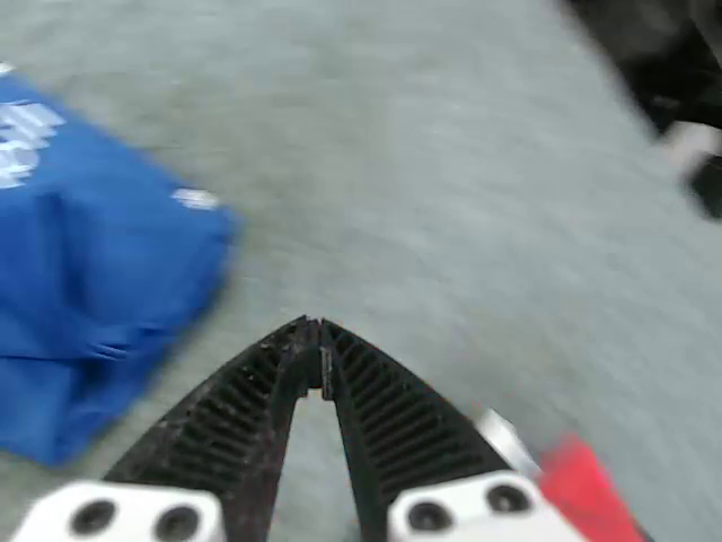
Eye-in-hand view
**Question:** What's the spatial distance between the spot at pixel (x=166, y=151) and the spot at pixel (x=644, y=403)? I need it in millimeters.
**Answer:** 284 millimeters

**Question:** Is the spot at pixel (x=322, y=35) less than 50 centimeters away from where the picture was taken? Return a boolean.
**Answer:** true

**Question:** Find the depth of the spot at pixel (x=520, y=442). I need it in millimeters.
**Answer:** That's 272 millimeters.

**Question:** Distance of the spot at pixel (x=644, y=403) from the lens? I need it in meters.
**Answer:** I'd say 0.285 meters.

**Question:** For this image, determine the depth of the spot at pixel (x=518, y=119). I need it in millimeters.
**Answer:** Estimated at 273 millimeters.

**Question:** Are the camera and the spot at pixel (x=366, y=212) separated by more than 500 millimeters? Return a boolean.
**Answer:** false

